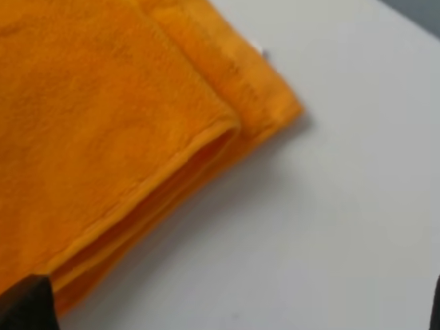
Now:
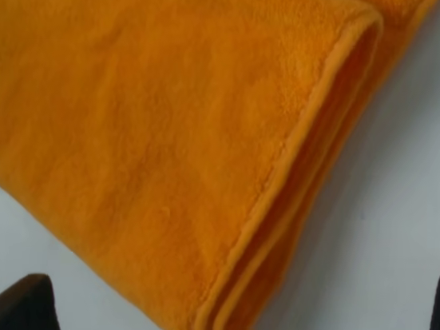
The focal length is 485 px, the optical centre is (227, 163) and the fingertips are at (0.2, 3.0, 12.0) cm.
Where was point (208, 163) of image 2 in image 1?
[60, 176]
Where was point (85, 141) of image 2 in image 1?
out of view
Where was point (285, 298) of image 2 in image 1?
[79, 318]
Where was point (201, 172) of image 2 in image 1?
[47, 182]
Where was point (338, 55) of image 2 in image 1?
[204, 138]
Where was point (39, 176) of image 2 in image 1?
out of view
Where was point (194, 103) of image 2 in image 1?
[64, 122]
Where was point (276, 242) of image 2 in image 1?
[94, 265]
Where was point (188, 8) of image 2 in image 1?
[94, 44]
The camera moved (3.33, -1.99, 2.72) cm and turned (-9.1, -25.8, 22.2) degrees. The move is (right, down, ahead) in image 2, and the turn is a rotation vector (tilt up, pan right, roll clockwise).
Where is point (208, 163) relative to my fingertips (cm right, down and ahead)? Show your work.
Match in image 1: (60, 176)
Lens distortion: small
Corrected for the turn = (60, 176) rotated by (9.1, 25.8, -22.2) degrees = (282, 119)
Parallax in x = 282 - 208 = 74 px
Pixels from centre = 282 - 227 = 55 px
Depth = (focal length * move right - pixels from centre * move ahead) / parallax = (485 * 3.33 - 55 * 2.72) / 74 = (1615.05 - 149.6) / 74 = 1465.45 / 74 = 19.8 cm
Right of the camera = (x - centre x) * depth / focal length = (208 - 227) * 19.8 / 485 = -0.8 cm
Down from the camera = (y - centre y) * depth / focal length = (163 - 163) * 19.8 / 485 = 0.0 cm
Offset = (right, down, depth) - fingertips = (-0.8, 0.0, 19.8) - (0.2, 3.0, 12.0) = (-1.0, -3.0, 7.8) cm
Between the fingers? no
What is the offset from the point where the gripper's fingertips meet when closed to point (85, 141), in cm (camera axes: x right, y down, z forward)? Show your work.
Match in image 1: out of view, so can't triangulate
Depth by eye ≈ 23.0 cm
Right of the camera = (x - centre x) * depth / focal length = (85 - 227) * 23.0 / 485 = -6.7 cm
Down from the camera = (y - centre y) * depth / focal length = (141 - 163) * 23.0 / 485 = -1.0 cm
Offset = (right, down, depth) - fingertips = (-6.7, -1.0, 23.0) - (0.2, 3.0, 12.0) = (-6.9, -4.0, 11.0) cm
Between the fingers? no
